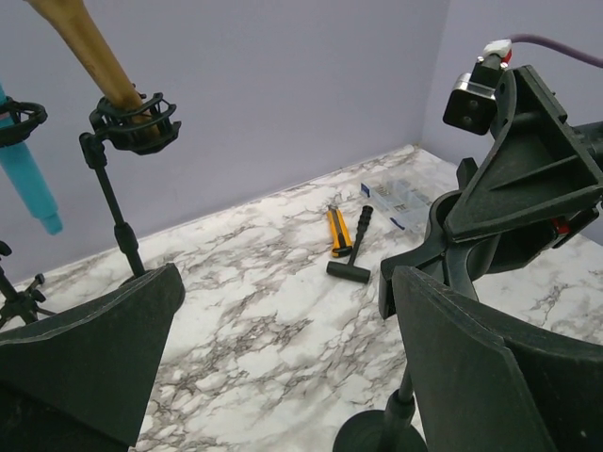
1. Which side of the stand near <118, 126> do I nudge, left or right, so it ends up closer to the middle of the image?
left
2. Suppose you stand behind the camera facing the same way. Which shoulder, right or left, is the stand near <118, 126> closer to?
left
3. In the camera view, is neither 'the gripper is left of the blue microphone near <17, 162>' nor 'the blue microphone near <17, 162> is right of the gripper' false?
no
